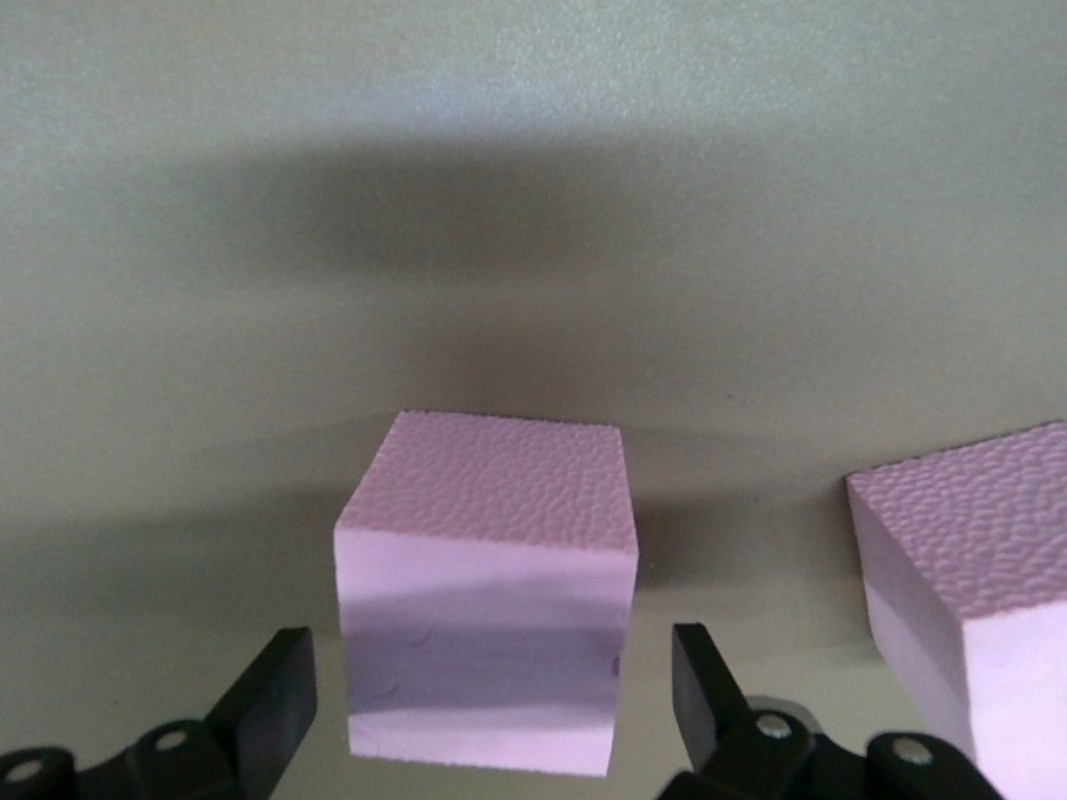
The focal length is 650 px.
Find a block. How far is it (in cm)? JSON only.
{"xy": [487, 537], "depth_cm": 12.7}
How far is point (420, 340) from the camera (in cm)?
16.9
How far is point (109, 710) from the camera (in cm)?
22.4
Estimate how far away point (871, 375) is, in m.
0.167
